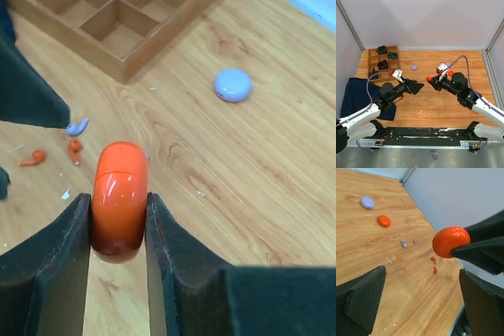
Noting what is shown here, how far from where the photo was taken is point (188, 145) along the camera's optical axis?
0.462 metres

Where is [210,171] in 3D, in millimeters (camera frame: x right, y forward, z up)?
(51, 448, -4)

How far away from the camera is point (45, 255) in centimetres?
8.3

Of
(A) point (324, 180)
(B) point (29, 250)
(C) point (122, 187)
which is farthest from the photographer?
(A) point (324, 180)

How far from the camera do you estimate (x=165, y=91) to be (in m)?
0.496

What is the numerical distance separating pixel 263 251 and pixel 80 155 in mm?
243

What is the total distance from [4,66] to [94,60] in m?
0.307

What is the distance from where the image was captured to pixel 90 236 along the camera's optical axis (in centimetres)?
13.0

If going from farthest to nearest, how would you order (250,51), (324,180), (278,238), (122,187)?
(250,51) → (324,180) → (278,238) → (122,187)

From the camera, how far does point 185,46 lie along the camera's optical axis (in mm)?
537

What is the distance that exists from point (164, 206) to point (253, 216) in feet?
1.045

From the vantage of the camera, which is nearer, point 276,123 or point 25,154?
point 25,154

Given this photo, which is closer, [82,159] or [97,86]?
[82,159]

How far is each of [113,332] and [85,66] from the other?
34.9cm

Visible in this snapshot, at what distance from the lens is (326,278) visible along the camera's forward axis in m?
0.036

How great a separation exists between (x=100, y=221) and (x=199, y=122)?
0.368 m

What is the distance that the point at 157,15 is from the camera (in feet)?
1.830

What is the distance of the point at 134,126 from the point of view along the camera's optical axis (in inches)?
18.38

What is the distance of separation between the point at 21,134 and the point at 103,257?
14.21 inches

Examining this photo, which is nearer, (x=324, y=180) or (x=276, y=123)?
(x=324, y=180)

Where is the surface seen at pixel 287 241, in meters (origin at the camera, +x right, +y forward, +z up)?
(0.134, 0.419, -0.083)

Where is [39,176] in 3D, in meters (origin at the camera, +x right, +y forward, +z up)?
(-0.156, 0.423, -0.010)

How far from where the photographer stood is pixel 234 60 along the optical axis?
1.749 feet
